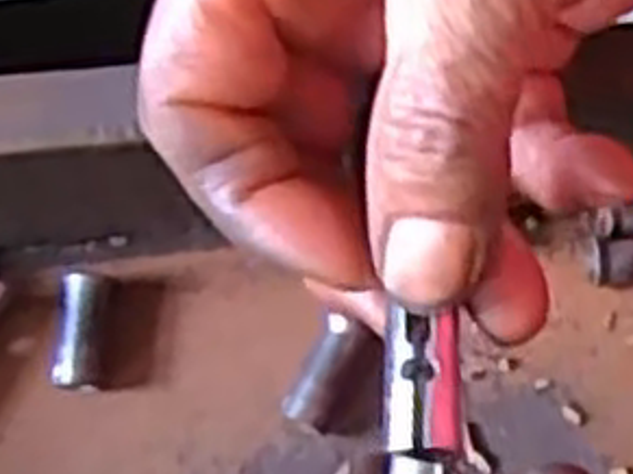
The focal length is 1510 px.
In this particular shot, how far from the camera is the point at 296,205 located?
0.808ft

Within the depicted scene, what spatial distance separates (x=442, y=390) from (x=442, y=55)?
53 millimetres

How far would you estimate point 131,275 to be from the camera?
1.111 feet

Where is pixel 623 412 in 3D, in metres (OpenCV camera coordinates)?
(0.067, 0.038, 0.327)

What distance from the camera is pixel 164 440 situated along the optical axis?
0.33 m

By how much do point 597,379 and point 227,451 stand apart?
8.2cm

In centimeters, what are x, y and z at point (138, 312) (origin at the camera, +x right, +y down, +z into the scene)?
(-3.9, 1.7, 33.7)

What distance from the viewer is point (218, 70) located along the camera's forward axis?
24.5cm

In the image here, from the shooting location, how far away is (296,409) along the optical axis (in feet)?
1.05

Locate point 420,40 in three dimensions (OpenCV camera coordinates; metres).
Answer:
(0.016, -0.029, 0.224)

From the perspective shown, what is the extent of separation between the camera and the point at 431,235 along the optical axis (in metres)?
0.23

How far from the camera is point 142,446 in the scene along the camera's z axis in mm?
329

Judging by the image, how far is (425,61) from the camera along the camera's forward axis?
0.22 m

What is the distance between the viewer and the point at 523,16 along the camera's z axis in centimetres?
21.9
